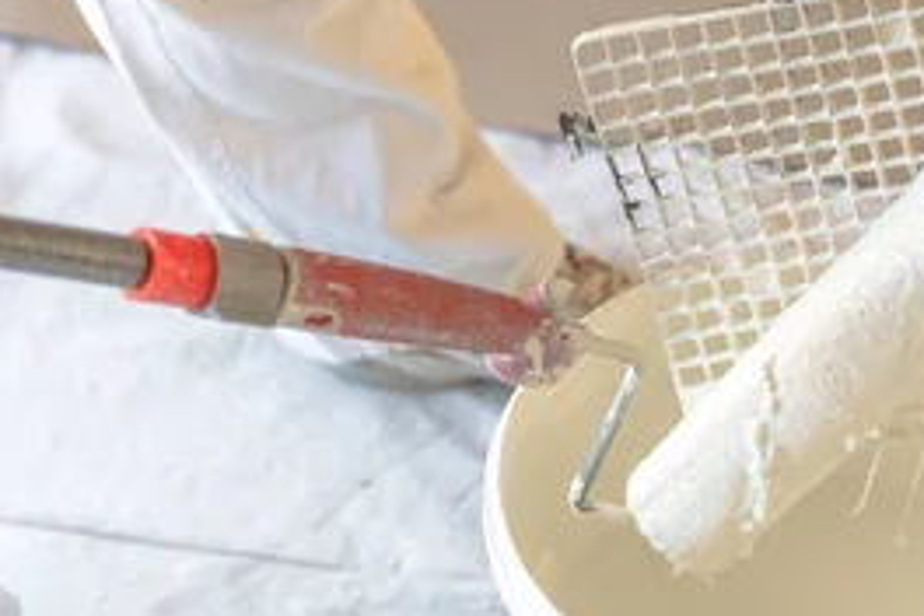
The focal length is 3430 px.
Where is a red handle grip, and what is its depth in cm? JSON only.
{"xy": [407, 309], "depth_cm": 156.6}
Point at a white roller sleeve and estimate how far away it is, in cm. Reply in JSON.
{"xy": [838, 365], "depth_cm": 167.5}
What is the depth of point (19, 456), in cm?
219.7
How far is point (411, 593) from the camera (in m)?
2.113
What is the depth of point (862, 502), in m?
1.972
